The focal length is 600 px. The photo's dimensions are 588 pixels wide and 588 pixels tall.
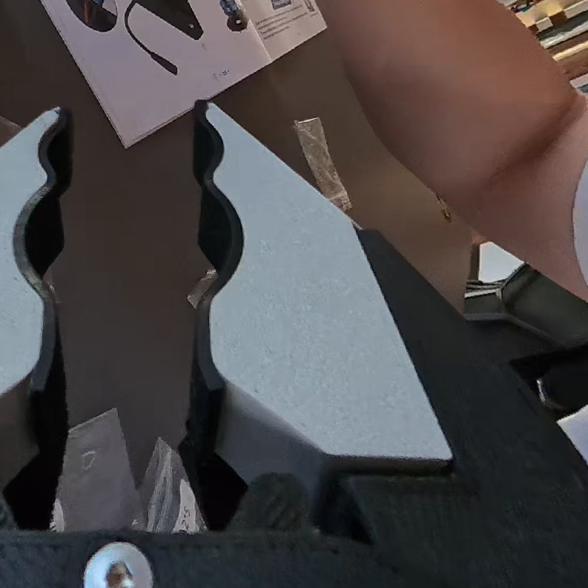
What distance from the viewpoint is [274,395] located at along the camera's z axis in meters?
0.07

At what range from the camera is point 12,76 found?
20.5 cm

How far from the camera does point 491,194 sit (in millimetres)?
395

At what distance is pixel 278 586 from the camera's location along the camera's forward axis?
2.26 inches

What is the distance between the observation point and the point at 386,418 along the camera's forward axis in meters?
0.08

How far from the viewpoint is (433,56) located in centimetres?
31.3

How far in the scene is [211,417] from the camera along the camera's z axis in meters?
0.08

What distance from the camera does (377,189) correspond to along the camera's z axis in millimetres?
555
